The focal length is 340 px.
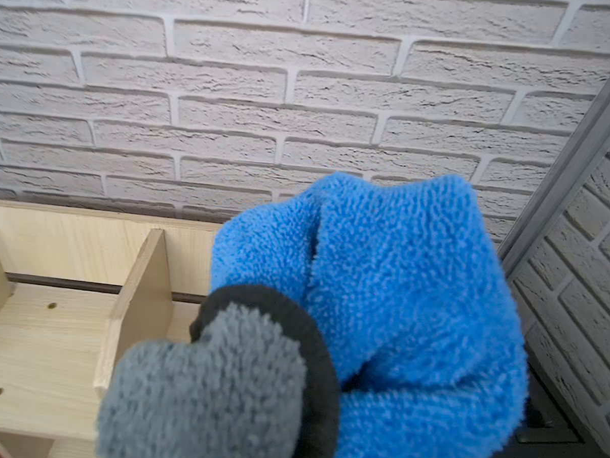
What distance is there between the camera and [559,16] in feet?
1.613

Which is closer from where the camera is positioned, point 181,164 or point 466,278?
point 466,278

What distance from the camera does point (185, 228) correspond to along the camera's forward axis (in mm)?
325

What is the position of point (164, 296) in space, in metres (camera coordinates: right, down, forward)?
(-0.146, 0.065, 0.331)

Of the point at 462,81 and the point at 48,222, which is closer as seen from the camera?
the point at 48,222

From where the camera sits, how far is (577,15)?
1.605 feet

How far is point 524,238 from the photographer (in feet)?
2.155

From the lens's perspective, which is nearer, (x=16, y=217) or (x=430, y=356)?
(x=430, y=356)

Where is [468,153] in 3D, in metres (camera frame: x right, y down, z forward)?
(0.252, -0.109, 0.599)

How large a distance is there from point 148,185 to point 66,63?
0.204 m

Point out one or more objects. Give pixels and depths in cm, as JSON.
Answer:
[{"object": "soft microfibre cloth", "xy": [354, 346], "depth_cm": 7.7}, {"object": "upright divider", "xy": [139, 307], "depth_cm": 27.0}]

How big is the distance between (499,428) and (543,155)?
2.103 ft

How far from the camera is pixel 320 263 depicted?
8.4 cm

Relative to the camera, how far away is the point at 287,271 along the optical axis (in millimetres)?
83

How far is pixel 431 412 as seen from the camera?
0.238ft

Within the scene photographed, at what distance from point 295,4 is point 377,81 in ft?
0.499

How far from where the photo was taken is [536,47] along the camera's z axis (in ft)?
1.680

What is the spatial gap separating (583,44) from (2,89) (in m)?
0.800
